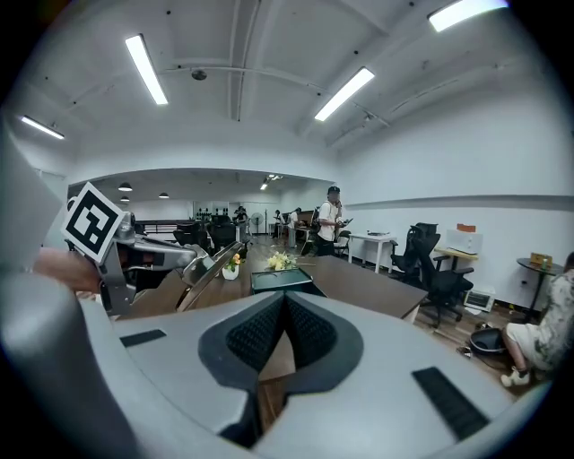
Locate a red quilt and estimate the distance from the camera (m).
I can't see the red quilt here.
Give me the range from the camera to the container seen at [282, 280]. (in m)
0.53 m.
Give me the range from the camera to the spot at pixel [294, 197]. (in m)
5.59 m.
